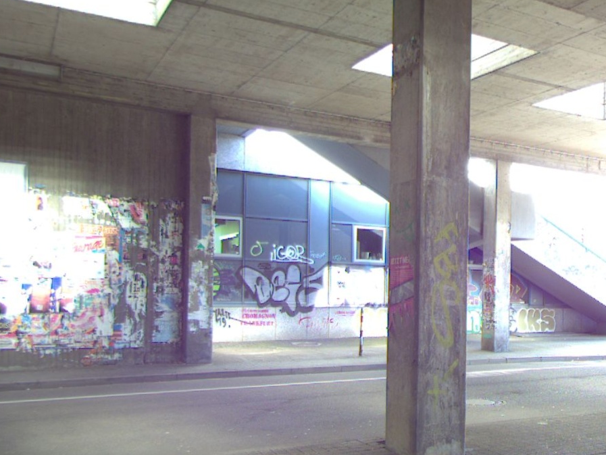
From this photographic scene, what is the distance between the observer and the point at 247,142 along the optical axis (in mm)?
17124

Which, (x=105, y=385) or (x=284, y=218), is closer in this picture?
(x=105, y=385)

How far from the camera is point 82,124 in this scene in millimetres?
12485

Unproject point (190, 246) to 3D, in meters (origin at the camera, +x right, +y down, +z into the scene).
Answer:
(-2.01, 0.36, 12.82)

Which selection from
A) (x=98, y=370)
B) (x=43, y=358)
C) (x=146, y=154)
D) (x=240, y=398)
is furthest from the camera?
(x=146, y=154)

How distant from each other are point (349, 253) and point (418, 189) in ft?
42.3

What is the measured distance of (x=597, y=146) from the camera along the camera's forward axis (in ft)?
52.6

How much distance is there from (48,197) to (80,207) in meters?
0.49

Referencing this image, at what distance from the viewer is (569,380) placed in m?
9.74

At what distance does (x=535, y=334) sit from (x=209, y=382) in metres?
10.9

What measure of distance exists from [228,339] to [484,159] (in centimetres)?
744

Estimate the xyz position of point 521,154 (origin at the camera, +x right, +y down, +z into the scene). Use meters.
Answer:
(5.37, -1.75, 15.90)

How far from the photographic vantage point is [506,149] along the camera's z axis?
51.3 ft

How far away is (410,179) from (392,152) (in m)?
0.38

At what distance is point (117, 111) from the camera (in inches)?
500

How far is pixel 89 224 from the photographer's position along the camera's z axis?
12391 millimetres

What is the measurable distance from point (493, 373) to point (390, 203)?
21.2 ft

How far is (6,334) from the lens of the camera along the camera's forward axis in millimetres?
11794

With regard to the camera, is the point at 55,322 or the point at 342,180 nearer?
the point at 55,322

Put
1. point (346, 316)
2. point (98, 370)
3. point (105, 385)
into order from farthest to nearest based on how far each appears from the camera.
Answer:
point (346, 316) → point (98, 370) → point (105, 385)

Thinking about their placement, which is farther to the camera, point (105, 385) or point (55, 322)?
point (55, 322)

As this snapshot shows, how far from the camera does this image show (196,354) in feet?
41.5

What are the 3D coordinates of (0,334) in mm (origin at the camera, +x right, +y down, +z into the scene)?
(-4857, 1716, 11770)
